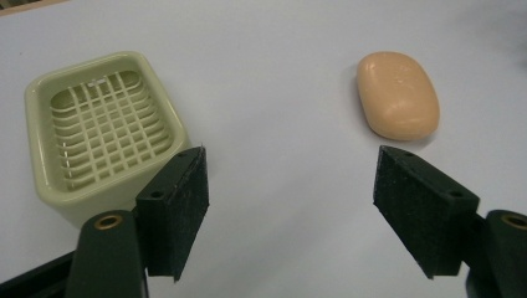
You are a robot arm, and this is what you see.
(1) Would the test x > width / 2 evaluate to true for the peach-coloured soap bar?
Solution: yes
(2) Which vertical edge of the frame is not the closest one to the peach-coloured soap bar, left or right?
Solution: left
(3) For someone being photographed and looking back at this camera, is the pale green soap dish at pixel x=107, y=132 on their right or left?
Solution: right
